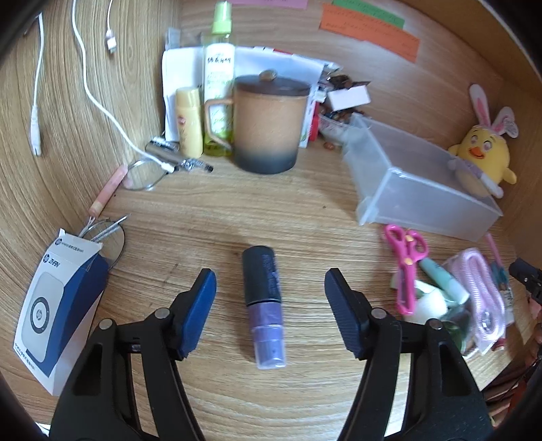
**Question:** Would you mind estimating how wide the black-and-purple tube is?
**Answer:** 2.2 centimetres.

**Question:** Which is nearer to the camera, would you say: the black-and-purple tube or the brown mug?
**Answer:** The black-and-purple tube.

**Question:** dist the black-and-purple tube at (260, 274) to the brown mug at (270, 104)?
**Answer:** 16.4 centimetres.

